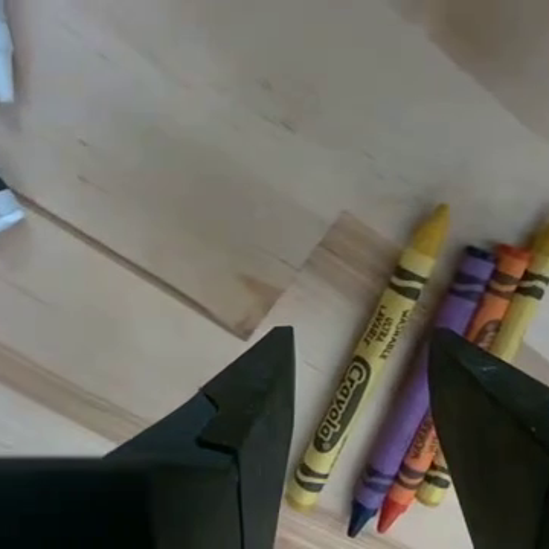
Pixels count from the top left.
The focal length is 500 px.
Question: Is the purple crayon located at column 475, row 269 located more than 0.6in to one side of the gripper's pointing line? Return JSON.
Answer: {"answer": true}

Question: Hey, the place where the purple crayon located at column 475, row 269 is: how would the yellow crayon located at column 400, row 296 have to move to get there, in the camera's left/right, up/down and forward/back? Use inches. Positive means right and up and forward. Return JSON.
Answer: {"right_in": 0.8, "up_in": 0.3, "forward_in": 0.0}

